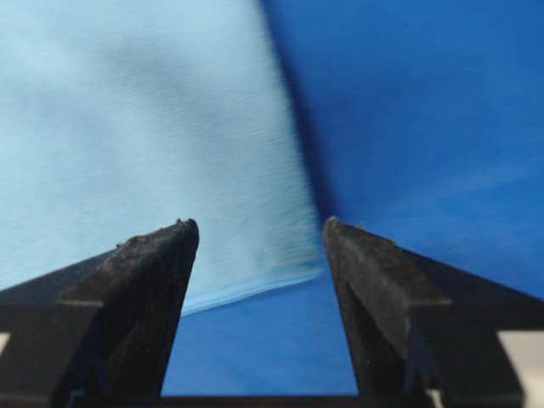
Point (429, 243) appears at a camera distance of 0.21 meters.
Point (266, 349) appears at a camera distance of 0.22 meters.
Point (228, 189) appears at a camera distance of 0.22 meters.
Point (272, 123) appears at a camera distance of 0.22 meters.
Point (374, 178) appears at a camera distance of 0.22 meters.
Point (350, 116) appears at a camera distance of 0.22 meters.
